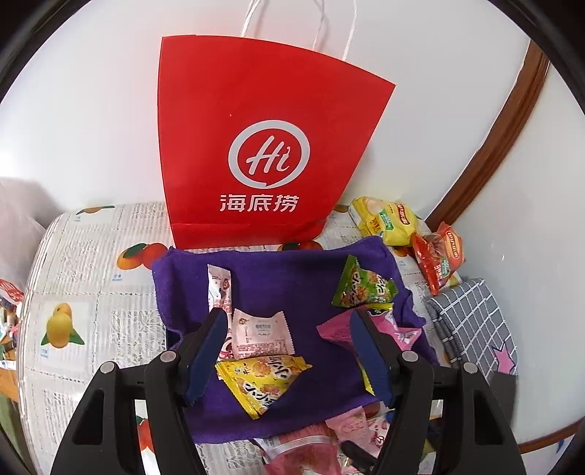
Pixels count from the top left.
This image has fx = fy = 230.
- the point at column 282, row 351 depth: 238 millimeters
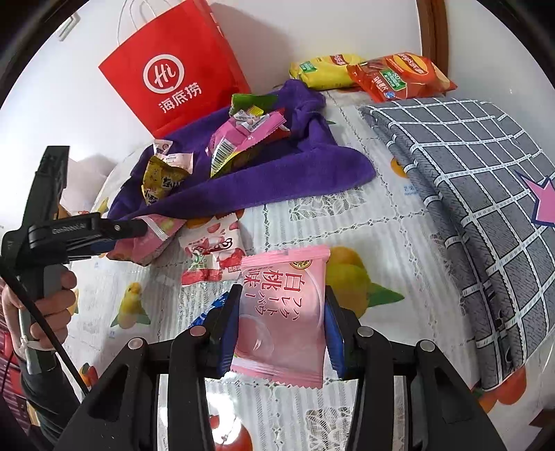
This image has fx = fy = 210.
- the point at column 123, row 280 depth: 237 millimeters
